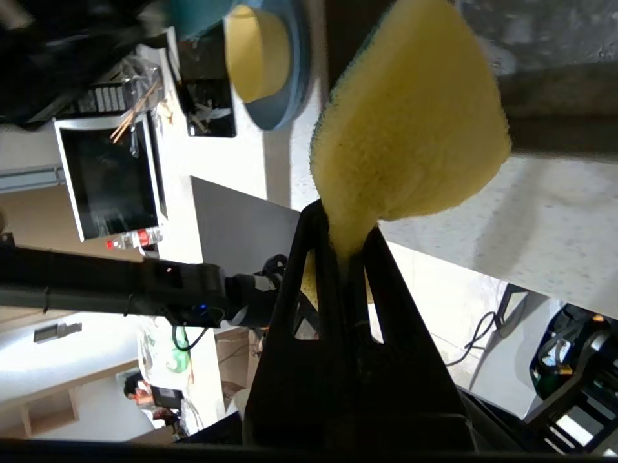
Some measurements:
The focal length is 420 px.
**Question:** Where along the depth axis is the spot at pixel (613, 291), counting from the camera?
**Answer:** About 26.6 centimetres

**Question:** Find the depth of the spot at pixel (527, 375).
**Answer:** About 103.9 centimetres

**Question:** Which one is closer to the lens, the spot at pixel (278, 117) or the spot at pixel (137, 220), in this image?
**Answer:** The spot at pixel (278, 117)

